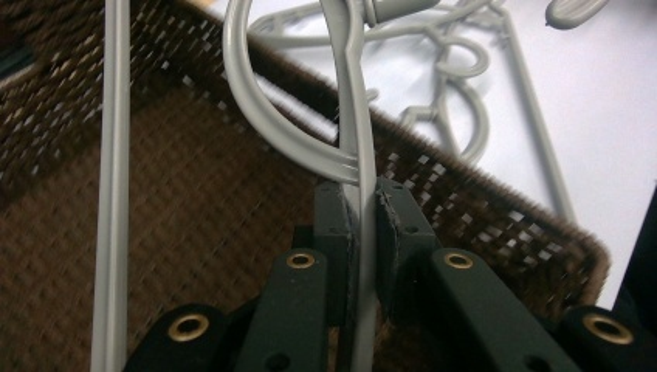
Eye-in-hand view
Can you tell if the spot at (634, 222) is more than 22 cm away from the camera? Yes
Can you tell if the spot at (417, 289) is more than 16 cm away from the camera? No
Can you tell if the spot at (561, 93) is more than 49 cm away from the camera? No
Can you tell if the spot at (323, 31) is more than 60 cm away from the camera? No
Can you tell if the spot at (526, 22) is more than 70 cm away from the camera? No
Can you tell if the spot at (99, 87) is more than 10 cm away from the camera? Yes
